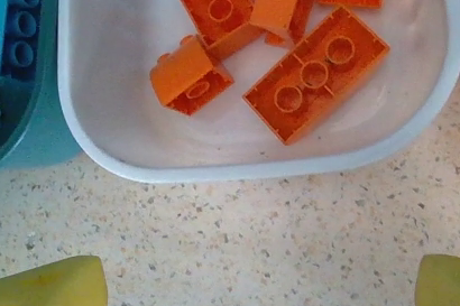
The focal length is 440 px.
What's the z-distance of the curved orange lego seen at x=187, y=79 from the camera (cm)? Just the number. 20.9
how far from the orange brick seen at x=339, y=54 are the gripper tips right now
(in cm) Just the number. 13.1
I need to line up with the curved orange lego seen at x=187, y=79. How far sideways (cm)? Just the number. Positive means right. -3.3
